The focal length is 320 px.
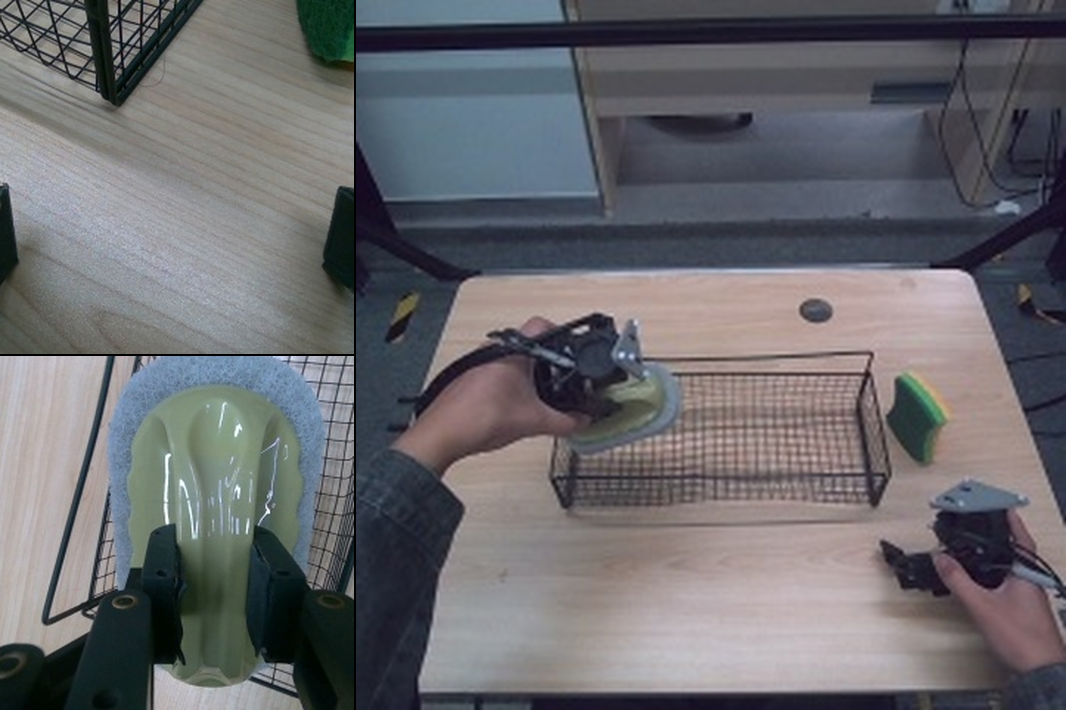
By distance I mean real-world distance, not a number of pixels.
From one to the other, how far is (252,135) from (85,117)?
61 millimetres

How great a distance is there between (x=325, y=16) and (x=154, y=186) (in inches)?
3.56

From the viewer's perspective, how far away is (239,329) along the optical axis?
0.089m

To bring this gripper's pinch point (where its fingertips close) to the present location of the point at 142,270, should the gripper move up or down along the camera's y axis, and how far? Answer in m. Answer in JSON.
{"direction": "down", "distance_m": 0.021}

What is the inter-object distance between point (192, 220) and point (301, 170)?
0.137 feet

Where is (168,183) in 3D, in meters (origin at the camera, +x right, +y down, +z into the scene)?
(-0.003, 0.002, 0.106)

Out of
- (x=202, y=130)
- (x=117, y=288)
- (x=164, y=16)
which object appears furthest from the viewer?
(x=164, y=16)

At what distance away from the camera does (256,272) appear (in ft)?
0.316

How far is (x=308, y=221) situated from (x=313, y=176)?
0.017 m

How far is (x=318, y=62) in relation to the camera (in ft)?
0.450

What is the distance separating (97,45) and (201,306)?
8.0 centimetres

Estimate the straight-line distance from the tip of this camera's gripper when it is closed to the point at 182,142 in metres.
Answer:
0.019

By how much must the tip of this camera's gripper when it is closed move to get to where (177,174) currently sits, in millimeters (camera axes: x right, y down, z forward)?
(4, -7, -4)

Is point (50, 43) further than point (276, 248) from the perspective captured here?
Yes

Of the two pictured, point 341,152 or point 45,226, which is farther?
point 341,152

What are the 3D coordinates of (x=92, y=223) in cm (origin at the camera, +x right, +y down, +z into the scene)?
(-2.7, 1.5, 9.8)

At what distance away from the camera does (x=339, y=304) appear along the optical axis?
0.095 m

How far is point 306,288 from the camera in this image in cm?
9.6

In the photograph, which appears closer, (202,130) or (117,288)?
(117,288)

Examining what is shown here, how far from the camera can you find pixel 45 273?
9.0 cm

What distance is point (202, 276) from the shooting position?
0.309 feet

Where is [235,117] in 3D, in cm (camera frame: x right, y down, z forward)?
(2.1, -2.2, 12.1)

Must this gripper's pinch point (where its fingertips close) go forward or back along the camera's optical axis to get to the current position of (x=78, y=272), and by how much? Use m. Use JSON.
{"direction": "back", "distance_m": 0.021}

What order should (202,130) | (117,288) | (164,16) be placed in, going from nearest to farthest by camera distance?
1. (117,288)
2. (202,130)
3. (164,16)

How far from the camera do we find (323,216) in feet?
0.349

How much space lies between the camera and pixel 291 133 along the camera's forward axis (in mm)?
120

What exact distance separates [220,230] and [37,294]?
0.187ft
